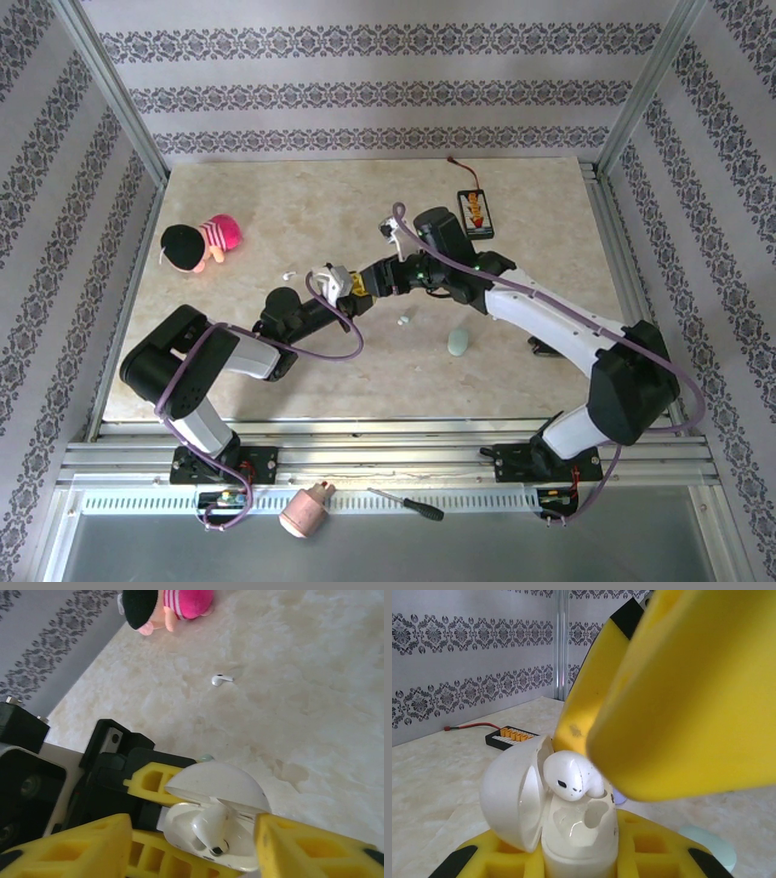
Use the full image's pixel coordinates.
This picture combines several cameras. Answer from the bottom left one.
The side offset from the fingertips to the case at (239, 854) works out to 1.8 centimetres right.
